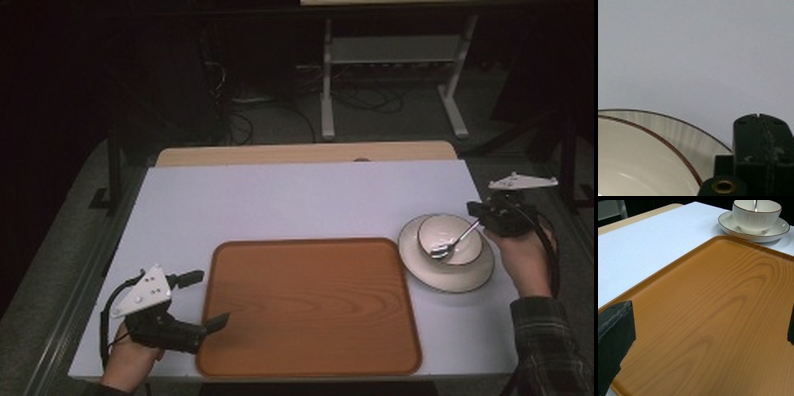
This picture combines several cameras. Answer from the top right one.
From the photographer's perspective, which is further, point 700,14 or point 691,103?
point 700,14

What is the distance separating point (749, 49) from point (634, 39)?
99mm

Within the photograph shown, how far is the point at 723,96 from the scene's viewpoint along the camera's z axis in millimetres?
225

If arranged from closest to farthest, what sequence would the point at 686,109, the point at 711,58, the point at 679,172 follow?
the point at 679,172, the point at 686,109, the point at 711,58

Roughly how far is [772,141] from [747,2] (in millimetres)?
236

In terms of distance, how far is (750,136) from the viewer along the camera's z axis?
0.306 feet

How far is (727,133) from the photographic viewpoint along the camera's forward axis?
20.6 centimetres

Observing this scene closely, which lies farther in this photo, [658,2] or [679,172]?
[658,2]

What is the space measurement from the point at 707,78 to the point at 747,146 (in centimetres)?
15.2

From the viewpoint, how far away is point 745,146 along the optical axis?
8.8cm

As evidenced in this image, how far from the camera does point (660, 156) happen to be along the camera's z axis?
4.83 inches

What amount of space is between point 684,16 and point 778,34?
0.09 m

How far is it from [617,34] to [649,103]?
81mm

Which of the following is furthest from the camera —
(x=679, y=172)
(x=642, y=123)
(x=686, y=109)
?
(x=686, y=109)

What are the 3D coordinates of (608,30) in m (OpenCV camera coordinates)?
(-0.075, -0.058, 0.272)

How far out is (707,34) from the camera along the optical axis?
268mm

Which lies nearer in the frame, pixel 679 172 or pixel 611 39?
pixel 679 172

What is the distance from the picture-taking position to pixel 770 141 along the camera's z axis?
0.09 m

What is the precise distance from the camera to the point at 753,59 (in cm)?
24.9

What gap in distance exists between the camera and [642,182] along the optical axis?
0.13 m

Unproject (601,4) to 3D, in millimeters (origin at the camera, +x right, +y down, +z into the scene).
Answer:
(-87, -86, 294)

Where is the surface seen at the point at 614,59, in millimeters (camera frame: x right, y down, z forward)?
(-64, -31, 251)

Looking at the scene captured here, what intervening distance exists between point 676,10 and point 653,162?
196mm
